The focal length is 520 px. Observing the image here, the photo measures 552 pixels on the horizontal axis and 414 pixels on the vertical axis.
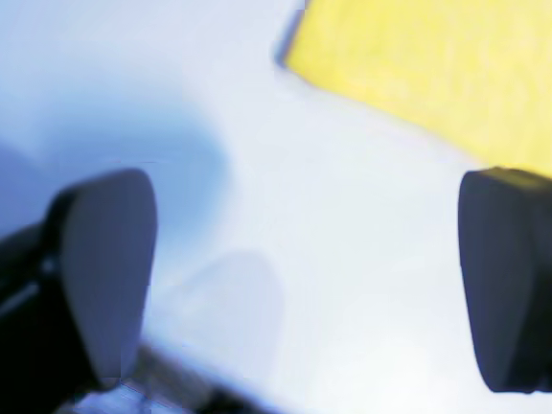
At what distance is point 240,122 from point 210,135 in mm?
11

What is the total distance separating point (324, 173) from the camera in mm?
173

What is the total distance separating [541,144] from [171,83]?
0.149m

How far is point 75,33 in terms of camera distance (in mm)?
156

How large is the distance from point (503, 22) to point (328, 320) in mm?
148

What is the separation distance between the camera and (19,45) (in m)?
0.150

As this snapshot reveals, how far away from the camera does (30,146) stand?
0.145 m

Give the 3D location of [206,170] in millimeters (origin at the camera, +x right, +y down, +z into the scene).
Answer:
(-21, -11, 160)

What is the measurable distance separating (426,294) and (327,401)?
0.050 meters

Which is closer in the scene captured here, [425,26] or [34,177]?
[34,177]

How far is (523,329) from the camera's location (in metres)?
0.074

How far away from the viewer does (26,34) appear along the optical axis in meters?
0.151

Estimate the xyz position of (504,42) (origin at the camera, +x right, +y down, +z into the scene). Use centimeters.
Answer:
(9.6, -6.9, 21.1)

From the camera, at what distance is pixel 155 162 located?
0.512 ft

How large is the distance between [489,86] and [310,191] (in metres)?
0.093

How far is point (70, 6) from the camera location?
15.7 cm

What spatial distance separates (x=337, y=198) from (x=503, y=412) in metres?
0.096

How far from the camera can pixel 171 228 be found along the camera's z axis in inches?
6.04

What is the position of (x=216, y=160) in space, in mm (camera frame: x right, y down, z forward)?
(-18, -14, 162)
